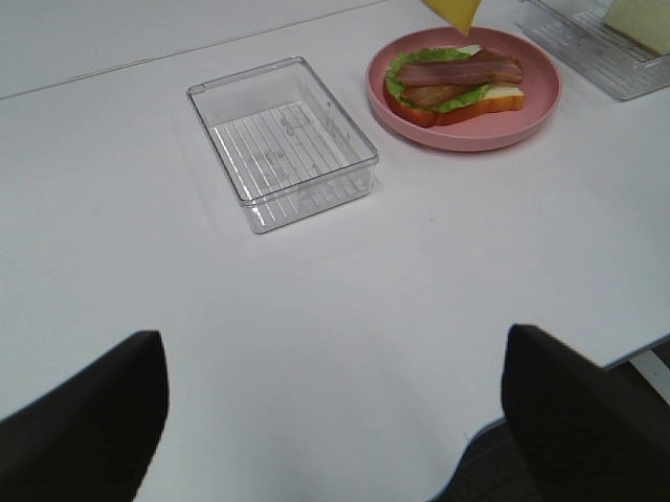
Input: How far from the spot at pixel (x=360, y=416) is the spot at pixel (x=612, y=207), in millimeters? Number only.
Output: 304
Input: camera to the spot at pixel (x=612, y=207) distance pls
(Unit: millimeters) Number only.
Output: 477
Input: Identify the one closer to the camera: the spot at pixel (x=333, y=306) or the spot at pixel (x=67, y=456).
Output: spot at pixel (x=67, y=456)
Input: Can you estimate how far the spot at pixel (x=333, y=306) is from the spot at pixel (x=67, y=456), in millimeters? Number only.
Output: 344
Input: So how far away from us is the spot at pixel (x=90, y=471) in this picture, in millimeters? Number only.
Output: 86
